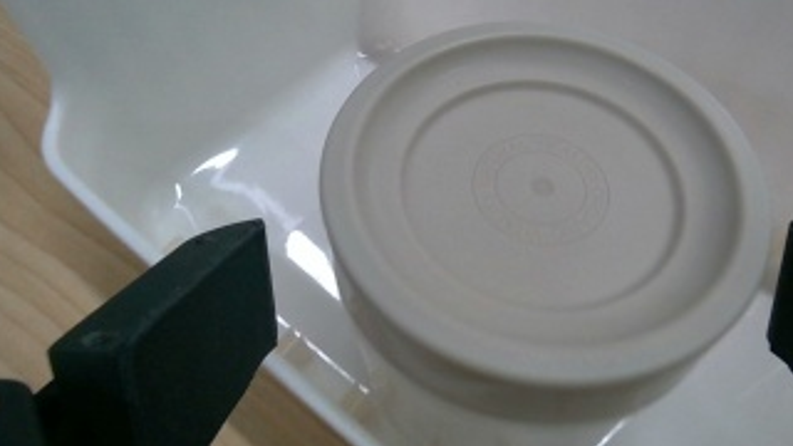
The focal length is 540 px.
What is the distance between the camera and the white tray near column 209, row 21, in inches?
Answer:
6.9 inches
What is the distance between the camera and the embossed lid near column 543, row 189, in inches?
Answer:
3.9 inches
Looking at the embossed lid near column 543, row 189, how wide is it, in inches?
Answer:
3.0 inches
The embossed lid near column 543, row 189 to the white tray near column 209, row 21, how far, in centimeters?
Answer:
13.7 centimeters
